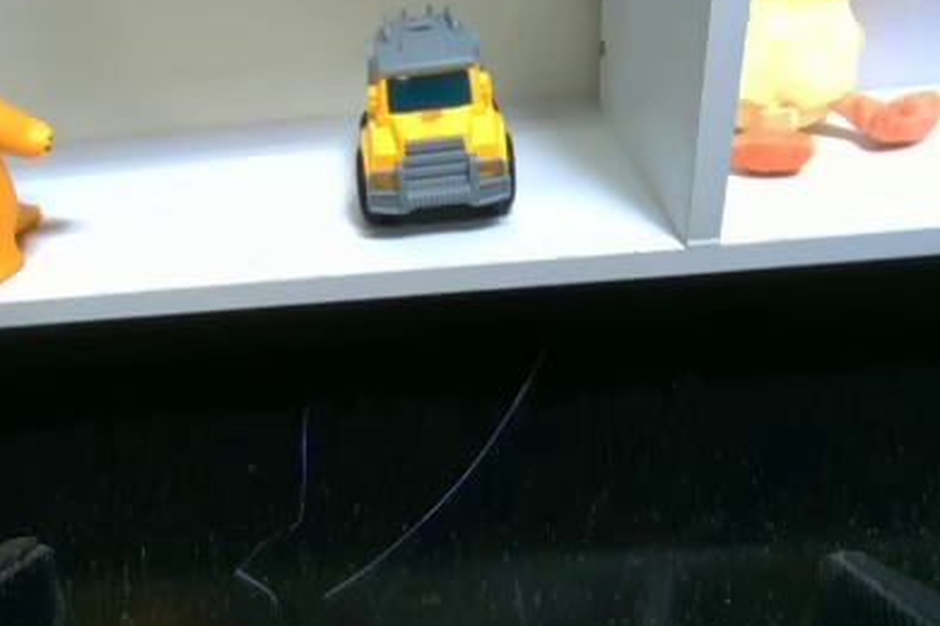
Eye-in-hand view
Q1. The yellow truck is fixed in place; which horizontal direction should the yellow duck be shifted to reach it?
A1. left

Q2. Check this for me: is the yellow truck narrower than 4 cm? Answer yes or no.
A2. no

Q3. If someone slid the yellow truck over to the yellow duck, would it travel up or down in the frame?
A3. up

